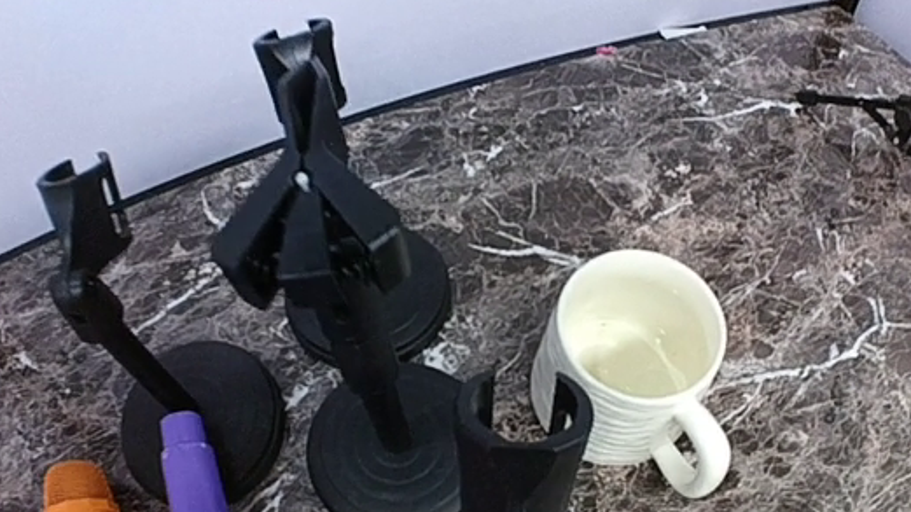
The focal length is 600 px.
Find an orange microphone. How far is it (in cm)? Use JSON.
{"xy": [81, 511], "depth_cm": 26.1}
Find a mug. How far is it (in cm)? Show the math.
Pixel: (635, 331)
Opposite edges: (614, 463), (684, 265)
Size in pixels = √((684 − 614)² + (463 − 265)²) = 210 px
Real size ≈ 11.5 cm
Depth = focal length × real size / size in pixels = 600 × 11.5 / 210 = 32.9 cm
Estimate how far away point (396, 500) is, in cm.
30.3
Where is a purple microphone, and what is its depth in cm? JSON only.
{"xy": [196, 500], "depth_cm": 27.1}
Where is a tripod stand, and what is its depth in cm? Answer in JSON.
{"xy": [908, 117], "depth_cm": 45.3}
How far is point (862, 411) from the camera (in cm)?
34.5
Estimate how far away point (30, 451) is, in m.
0.32
